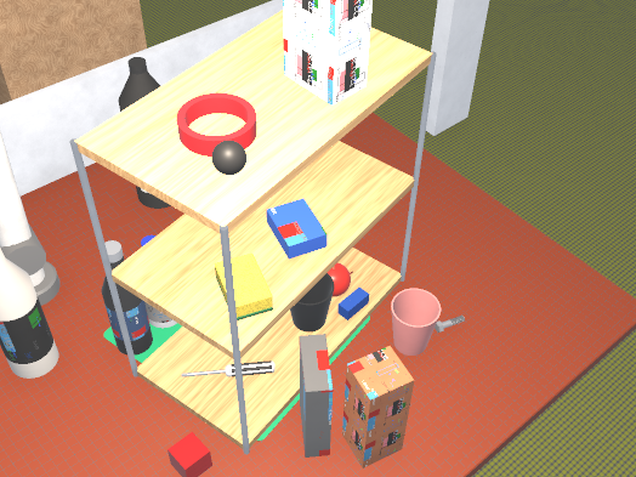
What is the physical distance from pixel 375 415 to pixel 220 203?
40.3cm

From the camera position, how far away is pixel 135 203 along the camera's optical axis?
1.609 metres

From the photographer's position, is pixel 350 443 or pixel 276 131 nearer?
pixel 276 131

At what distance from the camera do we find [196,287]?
1128 millimetres

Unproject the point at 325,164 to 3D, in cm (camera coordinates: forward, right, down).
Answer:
(131.6, 1.3, -12.2)

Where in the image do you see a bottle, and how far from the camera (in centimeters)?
(12, 308), 119.8 centimeters

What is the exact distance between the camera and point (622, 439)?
6.775ft

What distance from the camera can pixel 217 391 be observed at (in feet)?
4.223

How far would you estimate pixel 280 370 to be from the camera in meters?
1.316

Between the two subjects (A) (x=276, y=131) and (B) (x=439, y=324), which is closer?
(A) (x=276, y=131)

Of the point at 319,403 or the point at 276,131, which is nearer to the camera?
the point at 276,131

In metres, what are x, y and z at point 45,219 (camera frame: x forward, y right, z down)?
(1.574, -0.526, -0.037)

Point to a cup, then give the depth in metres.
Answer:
(414, 313), 1.368 metres

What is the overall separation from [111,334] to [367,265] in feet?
1.542

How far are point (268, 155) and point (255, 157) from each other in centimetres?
1.6

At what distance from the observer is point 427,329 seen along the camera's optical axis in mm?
1293

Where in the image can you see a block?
(353, 304)

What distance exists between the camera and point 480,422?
1.265 metres

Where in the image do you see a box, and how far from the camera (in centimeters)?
(296, 228), 117.1 centimeters

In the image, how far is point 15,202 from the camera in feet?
4.209

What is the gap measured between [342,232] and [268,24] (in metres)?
0.323
